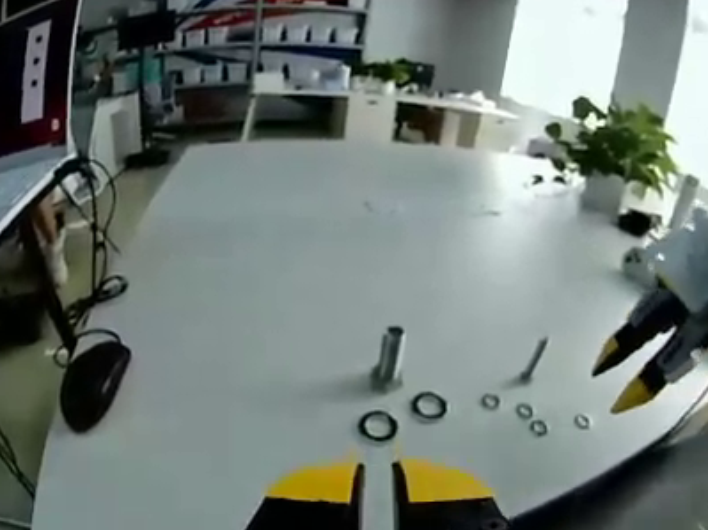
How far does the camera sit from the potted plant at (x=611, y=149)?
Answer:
Looking through the camera, the potted plant at (x=611, y=149) is about 80.2 centimetres away.
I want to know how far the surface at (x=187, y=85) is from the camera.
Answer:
The surface at (x=187, y=85) has a depth from the camera of 384.3 centimetres.
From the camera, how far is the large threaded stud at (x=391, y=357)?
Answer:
Seen from the camera, the large threaded stud at (x=391, y=357) lies at a depth of 33.6 centimetres.
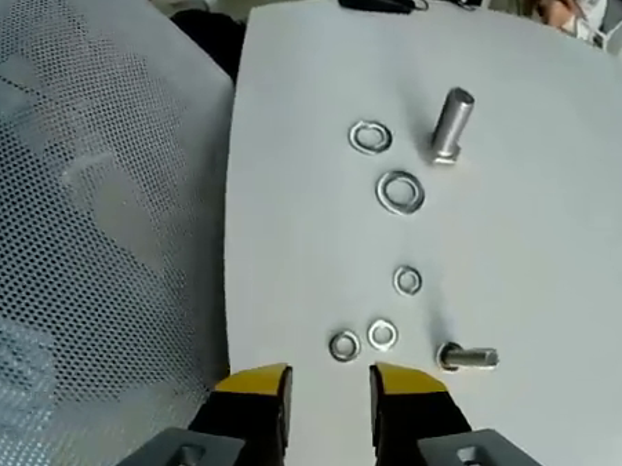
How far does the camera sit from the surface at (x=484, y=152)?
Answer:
Looking through the camera, the surface at (x=484, y=152) is about 21.6 centimetres away.
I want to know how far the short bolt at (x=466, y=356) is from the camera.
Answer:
The short bolt at (x=466, y=356) has a depth from the camera of 12.6 centimetres.
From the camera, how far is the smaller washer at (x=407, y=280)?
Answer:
Seen from the camera, the smaller washer at (x=407, y=280) lies at a depth of 18.3 centimetres.
